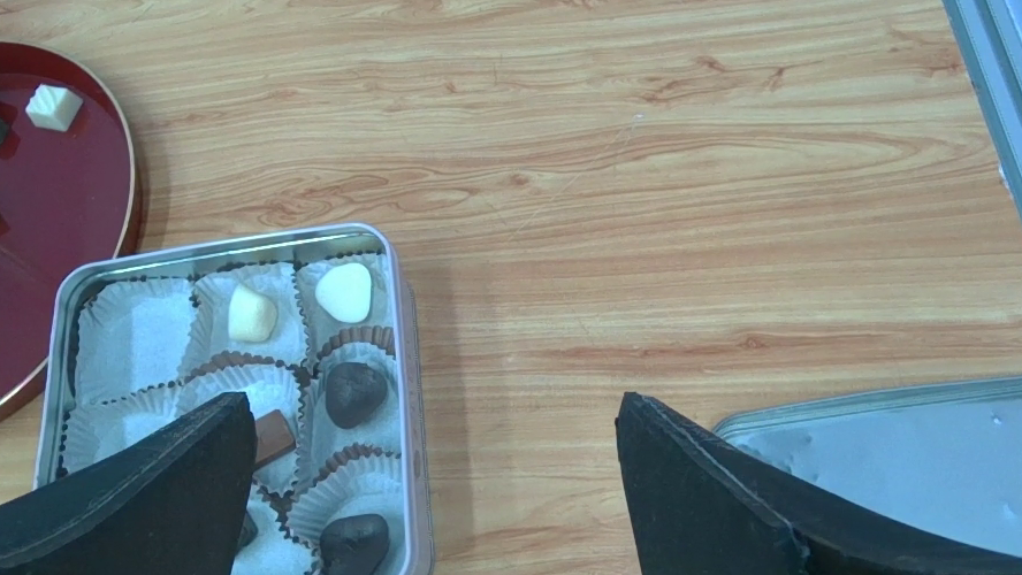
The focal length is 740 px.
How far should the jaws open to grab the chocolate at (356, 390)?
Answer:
It's about 0.03 m across.
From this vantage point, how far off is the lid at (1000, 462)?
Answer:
Maybe 0.34 m.
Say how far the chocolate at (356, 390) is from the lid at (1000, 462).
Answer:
~0.31 m
